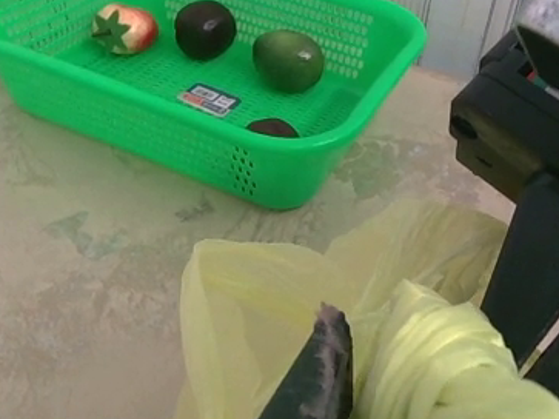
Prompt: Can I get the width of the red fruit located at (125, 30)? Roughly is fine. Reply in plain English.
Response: Around 6 centimetres across.

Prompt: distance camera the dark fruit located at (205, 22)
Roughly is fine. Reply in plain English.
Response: Estimated at 61 centimetres.

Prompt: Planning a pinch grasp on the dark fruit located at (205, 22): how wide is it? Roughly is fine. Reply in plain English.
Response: Around 6 centimetres across.

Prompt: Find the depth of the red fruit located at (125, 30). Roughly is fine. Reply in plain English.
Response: Looks like 60 centimetres.

